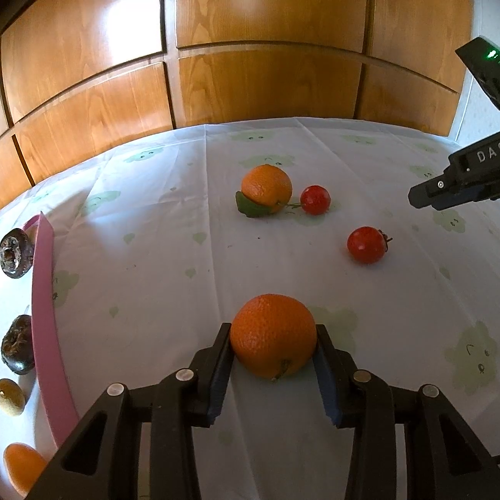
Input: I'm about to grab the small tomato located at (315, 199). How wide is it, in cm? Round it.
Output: 3cm.
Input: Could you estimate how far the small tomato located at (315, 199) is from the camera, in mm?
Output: 186mm.
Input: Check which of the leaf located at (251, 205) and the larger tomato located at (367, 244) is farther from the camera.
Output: The leaf.
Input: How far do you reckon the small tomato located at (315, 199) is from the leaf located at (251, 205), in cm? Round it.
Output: 5cm.
